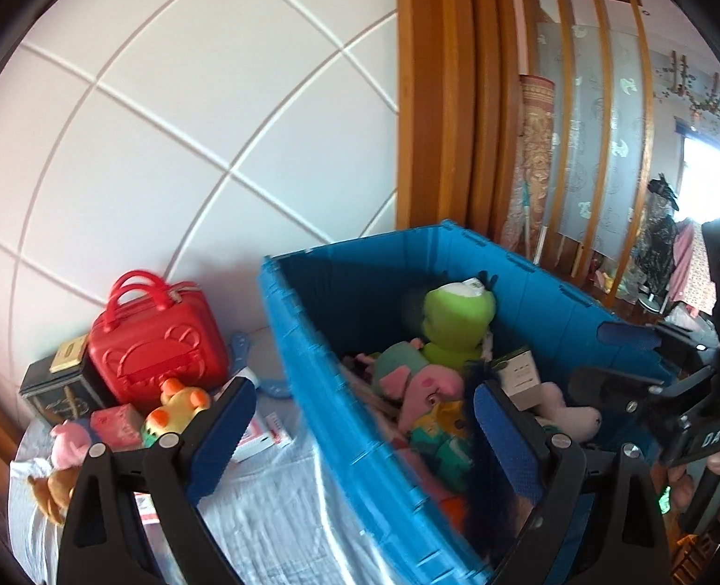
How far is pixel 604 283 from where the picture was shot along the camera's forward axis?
2328mm

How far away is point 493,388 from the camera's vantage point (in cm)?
10.0

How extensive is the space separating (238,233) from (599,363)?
76.5 centimetres

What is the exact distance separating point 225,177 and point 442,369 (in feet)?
1.897

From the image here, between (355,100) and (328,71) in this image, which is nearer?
(328,71)

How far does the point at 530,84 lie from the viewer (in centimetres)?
75.4

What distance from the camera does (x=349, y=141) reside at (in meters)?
0.672

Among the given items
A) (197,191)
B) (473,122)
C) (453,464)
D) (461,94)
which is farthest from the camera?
(473,122)

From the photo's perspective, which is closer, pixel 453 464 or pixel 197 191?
pixel 453 464

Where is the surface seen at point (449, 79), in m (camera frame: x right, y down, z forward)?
(0.235, -0.570, 0.584)

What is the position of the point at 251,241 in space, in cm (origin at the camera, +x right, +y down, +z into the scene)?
(-26.2, -12.5, 65.0)

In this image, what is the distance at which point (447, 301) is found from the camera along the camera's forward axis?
479 mm

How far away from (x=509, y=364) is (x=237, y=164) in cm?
66.1

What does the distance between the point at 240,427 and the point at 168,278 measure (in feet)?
2.027

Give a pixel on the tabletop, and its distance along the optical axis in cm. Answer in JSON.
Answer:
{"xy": [270, 522], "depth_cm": 33.6}

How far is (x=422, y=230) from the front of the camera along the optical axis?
1.942 feet

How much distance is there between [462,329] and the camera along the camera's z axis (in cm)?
46.5

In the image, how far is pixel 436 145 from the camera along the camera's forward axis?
687 mm
